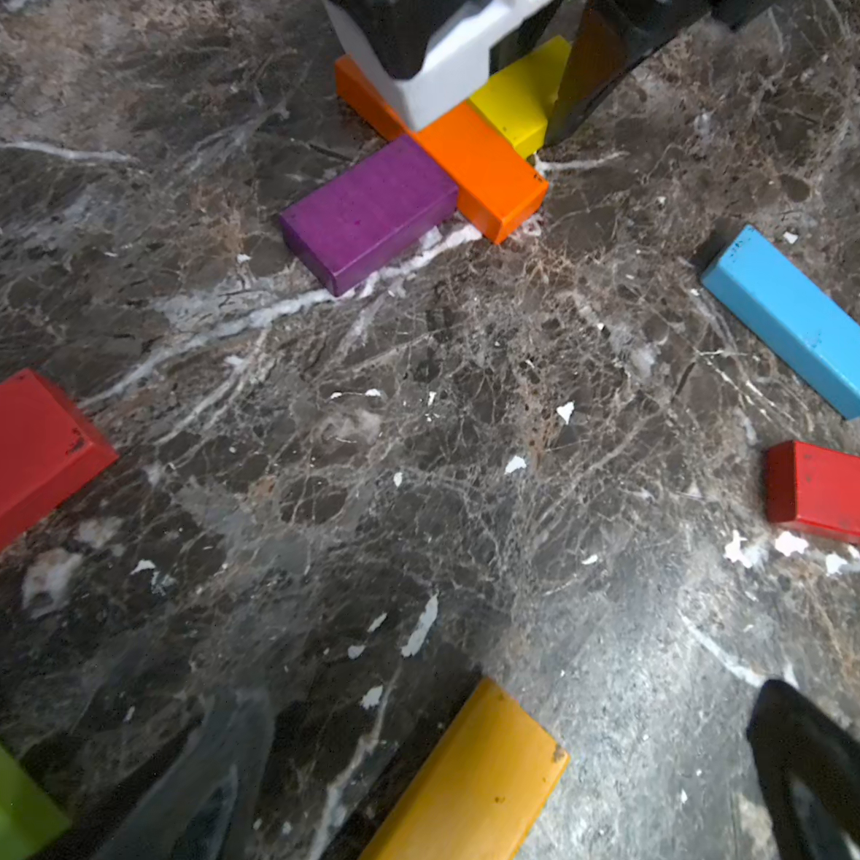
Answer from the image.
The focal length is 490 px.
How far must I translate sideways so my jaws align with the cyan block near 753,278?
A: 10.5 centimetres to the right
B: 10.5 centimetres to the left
A
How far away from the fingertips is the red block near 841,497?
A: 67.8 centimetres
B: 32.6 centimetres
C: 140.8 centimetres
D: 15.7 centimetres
D
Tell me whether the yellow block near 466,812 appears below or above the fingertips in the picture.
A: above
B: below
B
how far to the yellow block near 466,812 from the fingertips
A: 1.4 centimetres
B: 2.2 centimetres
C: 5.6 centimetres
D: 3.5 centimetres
C
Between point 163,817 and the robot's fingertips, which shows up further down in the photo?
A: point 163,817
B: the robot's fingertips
A
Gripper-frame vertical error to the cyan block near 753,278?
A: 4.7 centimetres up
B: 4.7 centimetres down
A
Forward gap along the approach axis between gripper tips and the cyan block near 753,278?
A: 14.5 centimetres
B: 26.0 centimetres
A
